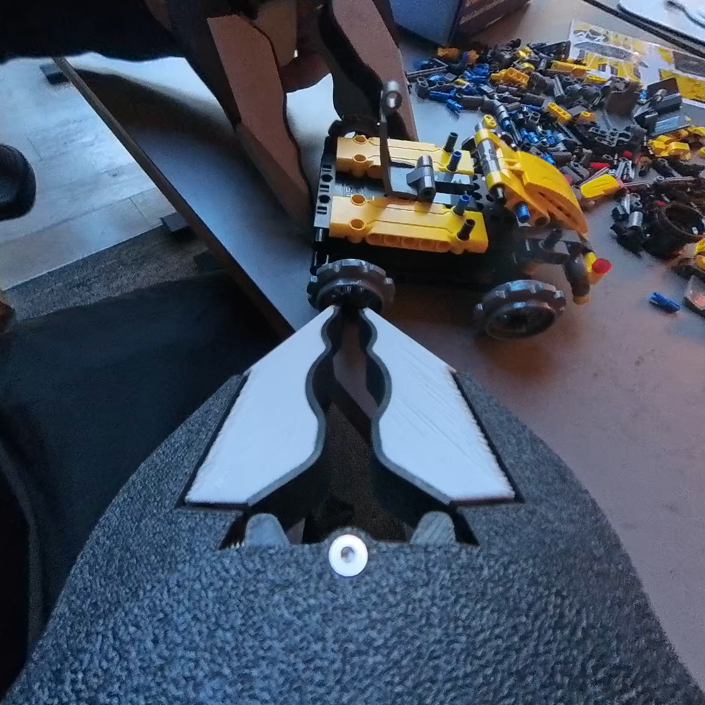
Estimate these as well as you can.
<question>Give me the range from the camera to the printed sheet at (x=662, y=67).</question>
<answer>Around 0.348 meters.</answer>
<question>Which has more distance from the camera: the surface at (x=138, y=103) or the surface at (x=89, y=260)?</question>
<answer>The surface at (x=89, y=260) sits farther back.</answer>
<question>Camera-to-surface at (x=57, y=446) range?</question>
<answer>Approximately 0.197 meters.</answer>
